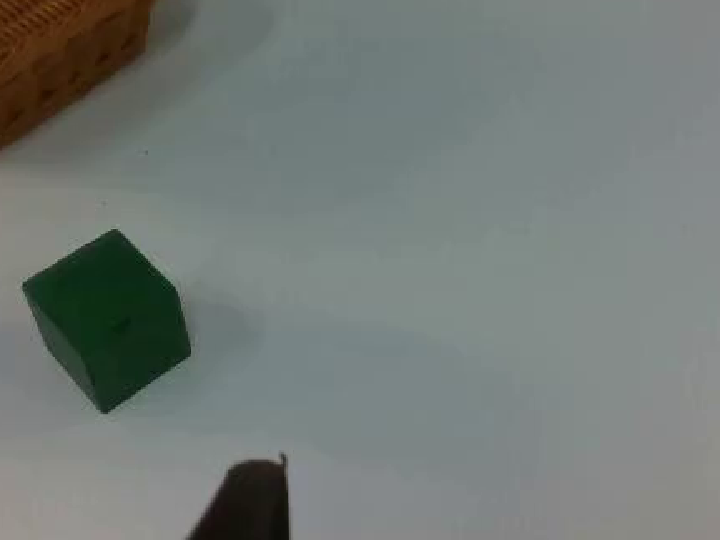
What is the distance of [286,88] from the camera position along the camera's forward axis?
58.1cm

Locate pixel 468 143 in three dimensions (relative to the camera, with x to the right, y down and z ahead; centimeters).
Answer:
(5.9, -6.9, 55.2)

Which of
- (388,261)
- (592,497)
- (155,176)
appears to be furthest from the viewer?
(155,176)

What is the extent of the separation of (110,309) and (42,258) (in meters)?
0.102

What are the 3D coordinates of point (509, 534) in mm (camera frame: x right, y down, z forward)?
(60, 106, 411)

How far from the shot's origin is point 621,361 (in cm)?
46.3

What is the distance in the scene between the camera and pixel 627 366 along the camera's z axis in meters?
0.461

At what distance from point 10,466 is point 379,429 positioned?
6.19 inches

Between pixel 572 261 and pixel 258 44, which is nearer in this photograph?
pixel 572 261

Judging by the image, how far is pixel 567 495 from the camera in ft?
1.381

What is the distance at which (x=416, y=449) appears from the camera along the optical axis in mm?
434

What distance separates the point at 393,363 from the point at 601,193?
0.152 m

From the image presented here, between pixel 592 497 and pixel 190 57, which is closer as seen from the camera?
pixel 592 497

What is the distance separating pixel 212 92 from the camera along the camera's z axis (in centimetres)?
57.9

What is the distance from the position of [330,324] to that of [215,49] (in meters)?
0.217

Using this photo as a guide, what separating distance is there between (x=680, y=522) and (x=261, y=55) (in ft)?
1.143

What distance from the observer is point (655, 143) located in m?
0.551

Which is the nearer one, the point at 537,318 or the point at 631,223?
the point at 537,318

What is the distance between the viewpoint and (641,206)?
52.2 centimetres

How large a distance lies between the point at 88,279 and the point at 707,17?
40.9 centimetres

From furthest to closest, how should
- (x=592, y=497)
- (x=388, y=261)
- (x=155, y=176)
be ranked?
1. (x=155, y=176)
2. (x=388, y=261)
3. (x=592, y=497)

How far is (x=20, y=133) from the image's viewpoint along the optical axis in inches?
21.75

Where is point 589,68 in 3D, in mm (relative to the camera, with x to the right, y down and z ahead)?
(133, -117, 591)
